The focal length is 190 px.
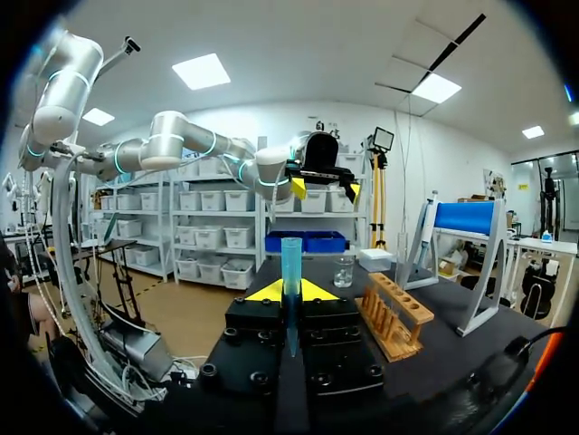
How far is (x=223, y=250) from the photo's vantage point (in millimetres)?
2040

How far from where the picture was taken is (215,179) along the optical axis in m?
2.18

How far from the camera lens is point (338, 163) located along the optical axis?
2039mm

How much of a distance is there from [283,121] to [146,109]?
7.992ft

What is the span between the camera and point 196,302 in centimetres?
168.7

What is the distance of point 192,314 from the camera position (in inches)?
56.47

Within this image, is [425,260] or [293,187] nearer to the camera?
[293,187]

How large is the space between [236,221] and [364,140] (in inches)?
76.13

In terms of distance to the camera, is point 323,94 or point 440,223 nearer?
point 440,223

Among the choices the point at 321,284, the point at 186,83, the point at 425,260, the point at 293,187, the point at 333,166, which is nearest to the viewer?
the point at 293,187

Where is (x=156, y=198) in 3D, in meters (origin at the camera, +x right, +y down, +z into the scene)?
(-1.823, -0.167, 2.056)

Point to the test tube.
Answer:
(290, 263)

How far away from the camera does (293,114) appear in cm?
255.0

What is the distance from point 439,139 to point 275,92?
9.541ft

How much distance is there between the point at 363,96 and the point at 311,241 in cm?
219.2

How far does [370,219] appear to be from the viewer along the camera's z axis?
6.595 ft

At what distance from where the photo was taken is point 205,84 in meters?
1.91

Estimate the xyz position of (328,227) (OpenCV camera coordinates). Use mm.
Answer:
(479, 209, 2551)
